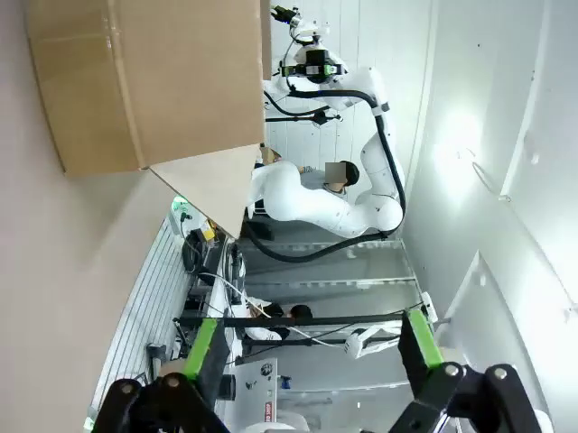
From the viewpoint of this photo, the spot at pixel (393, 293) is 353cm away.
The camera depth at the spot at pixel (523, 286) is 188cm.
Out of the spot at pixel (535, 188) and the spot at pixel (111, 193), closest to the camera is the spot at pixel (111, 193).
